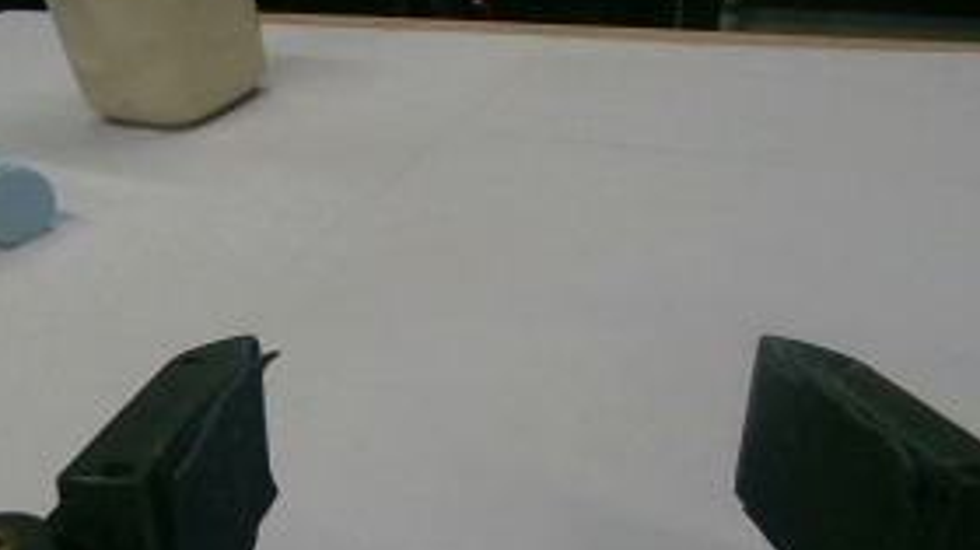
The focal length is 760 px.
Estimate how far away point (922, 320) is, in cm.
21.6
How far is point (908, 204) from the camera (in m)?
0.27
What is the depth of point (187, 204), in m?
0.31
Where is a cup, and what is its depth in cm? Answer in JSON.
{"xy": [152, 8], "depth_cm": 34.6}
